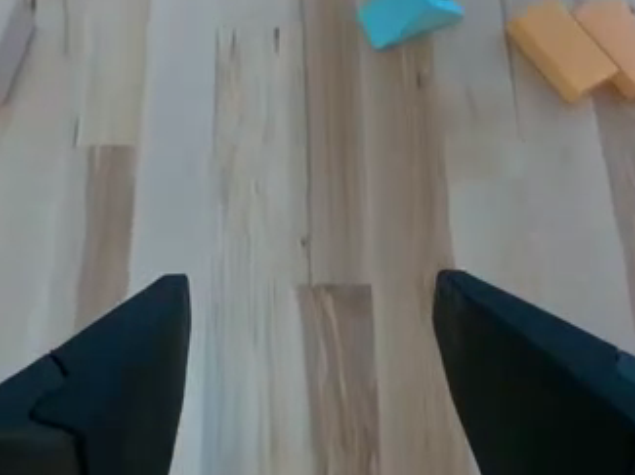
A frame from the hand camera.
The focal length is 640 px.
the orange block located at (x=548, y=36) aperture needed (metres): 0.033
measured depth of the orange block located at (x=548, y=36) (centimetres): 36.3
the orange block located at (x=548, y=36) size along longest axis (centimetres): 5.9
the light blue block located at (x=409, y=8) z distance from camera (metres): 0.369
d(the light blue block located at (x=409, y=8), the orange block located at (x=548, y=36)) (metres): 0.081
